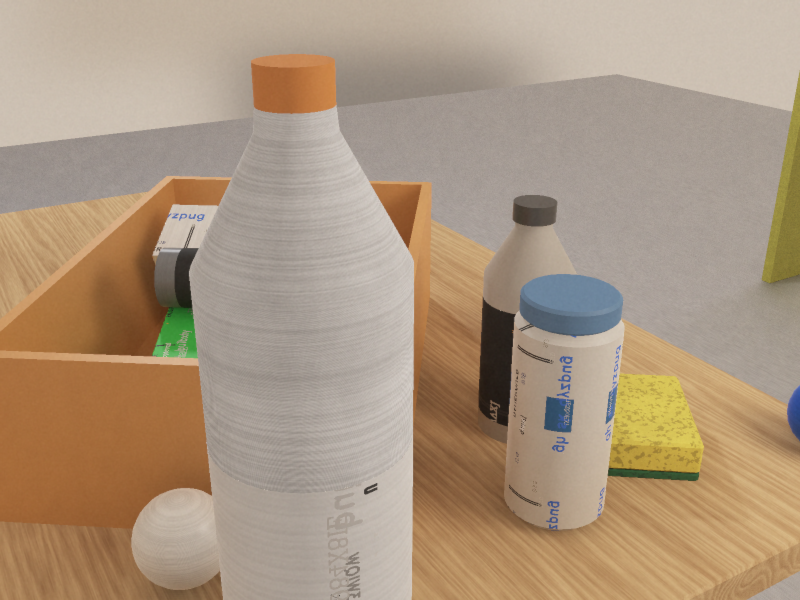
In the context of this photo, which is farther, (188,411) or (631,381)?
(631,381)

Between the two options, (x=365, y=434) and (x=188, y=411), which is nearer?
(x=365, y=434)

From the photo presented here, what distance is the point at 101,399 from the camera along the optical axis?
521mm

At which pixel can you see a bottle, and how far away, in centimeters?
(306, 358), 31.5 centimeters

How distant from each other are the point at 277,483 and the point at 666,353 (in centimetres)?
52.5

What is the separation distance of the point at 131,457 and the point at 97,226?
0.619m

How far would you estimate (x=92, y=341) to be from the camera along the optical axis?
2.240 ft

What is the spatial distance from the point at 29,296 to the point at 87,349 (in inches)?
3.49

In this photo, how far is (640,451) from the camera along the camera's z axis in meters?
0.600

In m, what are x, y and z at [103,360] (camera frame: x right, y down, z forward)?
(-0.173, 0.035, 0.512)

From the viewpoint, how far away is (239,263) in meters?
0.313

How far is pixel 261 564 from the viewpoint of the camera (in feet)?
1.174

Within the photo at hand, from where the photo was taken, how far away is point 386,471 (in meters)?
0.353

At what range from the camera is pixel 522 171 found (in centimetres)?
417.9

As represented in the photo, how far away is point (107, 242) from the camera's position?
2.312 feet

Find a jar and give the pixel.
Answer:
[562, 399]

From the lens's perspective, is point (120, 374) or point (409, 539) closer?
point (409, 539)

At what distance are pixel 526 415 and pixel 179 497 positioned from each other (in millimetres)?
208

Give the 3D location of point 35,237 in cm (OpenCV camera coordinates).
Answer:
(-43.6, -7.5, 105.1)
